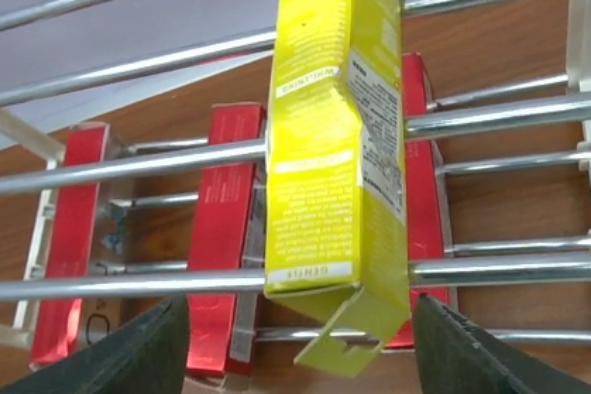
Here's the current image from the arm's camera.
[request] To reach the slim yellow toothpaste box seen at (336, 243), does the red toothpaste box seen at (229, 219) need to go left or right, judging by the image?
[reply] right
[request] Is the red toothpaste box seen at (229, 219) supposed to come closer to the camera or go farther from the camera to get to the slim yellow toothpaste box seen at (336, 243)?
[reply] closer
